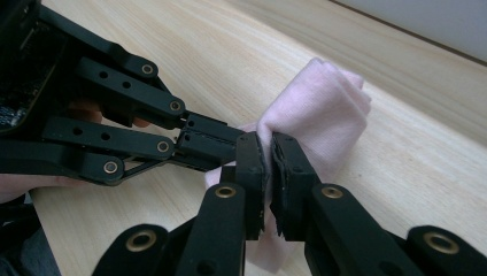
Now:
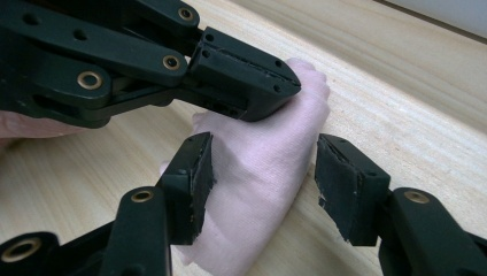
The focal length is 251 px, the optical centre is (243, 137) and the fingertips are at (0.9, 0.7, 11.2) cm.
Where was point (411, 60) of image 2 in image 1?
[427, 82]
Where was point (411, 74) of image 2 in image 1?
[426, 94]
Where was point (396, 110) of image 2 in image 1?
[411, 126]
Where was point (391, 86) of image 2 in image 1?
[407, 105]
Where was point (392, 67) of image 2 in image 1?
[408, 88]
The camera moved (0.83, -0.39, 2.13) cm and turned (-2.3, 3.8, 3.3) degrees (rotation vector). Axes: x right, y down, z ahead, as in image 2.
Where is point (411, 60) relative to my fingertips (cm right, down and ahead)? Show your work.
Same point in image 1: (427, 82)
Lens distortion: small
With the camera's turn undone = (427, 82) rotated by (2.3, -3.8, -3.3) degrees = (401, 64)
Parallax in x = 401 - 411 = -10 px
Pixels from centre = 401 - 243 = 158 px
Depth = (focal length * move right - pixels from centre * move ahead) / parallax = (251 * 0.83 - 158 * 2.13) / (-10) = (208.33 - 336.54) / (-10) = -128.21 / (-10) = 12.8 cm
Right of the camera ~ 8.7 cm
Down from the camera ~ -4.0 cm
Offset = (right, down, depth) - fingertips = (8.7, -4.0, 12.8) - (0.9, 0.7, 11.2) = (7.8, -4.7, 1.6) cm
Is that point where the fingertips would close? no
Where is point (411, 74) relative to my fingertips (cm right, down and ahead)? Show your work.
Same point in image 1: (426, 94)
Lens distortion: small
With the camera's turn undone = (426, 94) rotated by (2.3, -3.8, -3.3) degrees = (400, 76)
Parallax in x = 400 - 411 = -11 px
Pixels from centre = 400 - 243 = 157 px
Depth = (focal length * move right - pixels from centre * move ahead) / parallax = (251 * 0.83 - 157 * 2.13) / (-11) = (208.33 - 334.41) / (-11) = -126.08 / (-11) = 11.5 cm
Right of the camera = (x - centre x) * depth / focal length = (411 - 243) * 11.5 / 251 = 7.7 cm
Down from the camera = (y - centre y) * depth / focal length = (74 - 137) * 11.5 / 251 = -2.9 cm
Offset = (right, down, depth) - fingertips = (7.7, -2.9, 11.5) - (0.9, 0.7, 11.2) = (6.8, -3.6, 0.3) cm
Is that point where the fingertips would close? no
